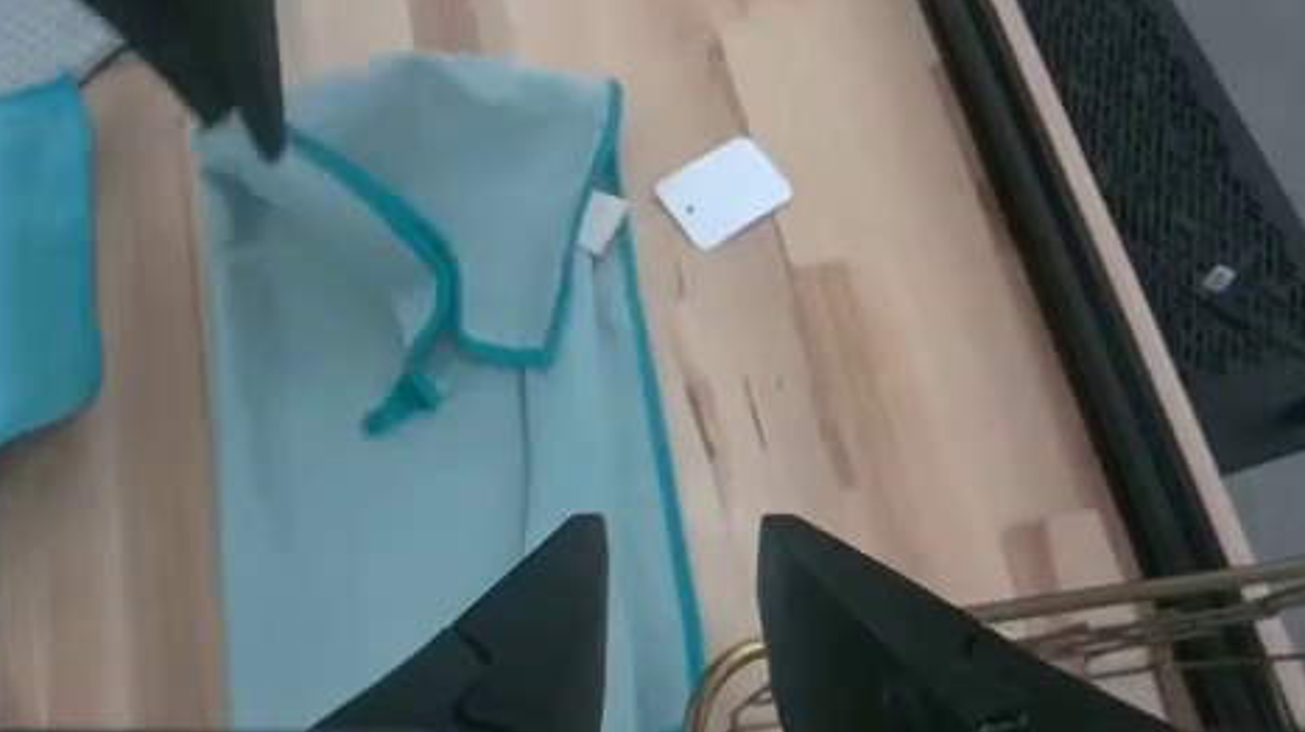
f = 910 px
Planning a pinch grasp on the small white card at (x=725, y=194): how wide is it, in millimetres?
I'd estimate 36 millimetres.
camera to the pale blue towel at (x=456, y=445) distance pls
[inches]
Around 13.1 inches.
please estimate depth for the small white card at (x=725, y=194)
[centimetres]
About 37.1 centimetres.
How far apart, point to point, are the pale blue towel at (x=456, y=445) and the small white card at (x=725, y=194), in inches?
Around 5.9 inches.
